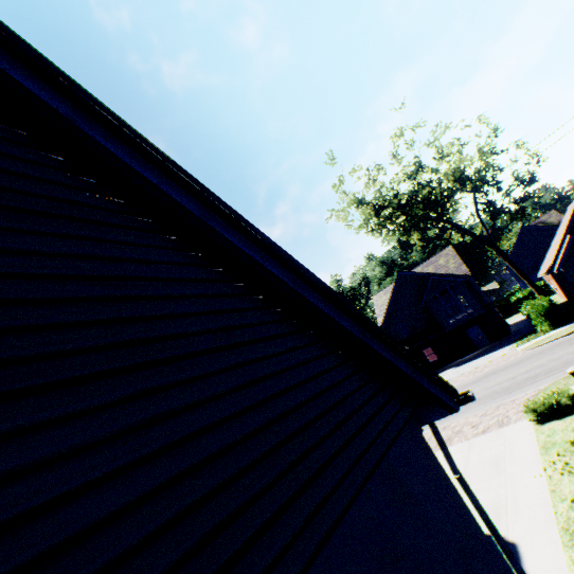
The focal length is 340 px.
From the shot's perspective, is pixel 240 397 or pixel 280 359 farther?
pixel 280 359

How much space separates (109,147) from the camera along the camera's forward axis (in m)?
2.25

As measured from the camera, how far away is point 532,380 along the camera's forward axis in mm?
16487

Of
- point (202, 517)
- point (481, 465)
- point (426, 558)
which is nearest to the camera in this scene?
point (202, 517)

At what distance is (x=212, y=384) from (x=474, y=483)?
428 inches

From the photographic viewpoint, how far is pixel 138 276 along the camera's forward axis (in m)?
2.32

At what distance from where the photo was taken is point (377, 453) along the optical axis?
3287mm

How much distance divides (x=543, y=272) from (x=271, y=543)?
141 ft

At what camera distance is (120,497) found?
1457 mm

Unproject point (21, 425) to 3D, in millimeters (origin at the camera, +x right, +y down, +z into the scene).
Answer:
(-1115, 581, 1340)

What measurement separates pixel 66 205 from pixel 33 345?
42.9 inches

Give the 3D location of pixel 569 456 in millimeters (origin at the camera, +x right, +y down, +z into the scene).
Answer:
(7059, 4291, 8873)

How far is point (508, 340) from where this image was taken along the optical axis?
31655 mm

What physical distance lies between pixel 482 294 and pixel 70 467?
4325 centimetres

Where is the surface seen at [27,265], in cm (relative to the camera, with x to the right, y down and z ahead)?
(-142, -12, 176)

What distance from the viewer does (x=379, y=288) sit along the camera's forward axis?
71526 millimetres

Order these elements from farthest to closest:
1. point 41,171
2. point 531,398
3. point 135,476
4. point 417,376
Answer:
point 531,398 → point 417,376 → point 41,171 → point 135,476

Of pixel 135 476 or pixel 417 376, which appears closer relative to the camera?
pixel 135 476

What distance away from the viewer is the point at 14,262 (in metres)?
1.72

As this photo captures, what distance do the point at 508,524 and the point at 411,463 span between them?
6.05m

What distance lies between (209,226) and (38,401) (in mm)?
1642

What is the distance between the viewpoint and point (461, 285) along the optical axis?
35.8 m

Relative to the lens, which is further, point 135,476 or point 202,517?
point 202,517
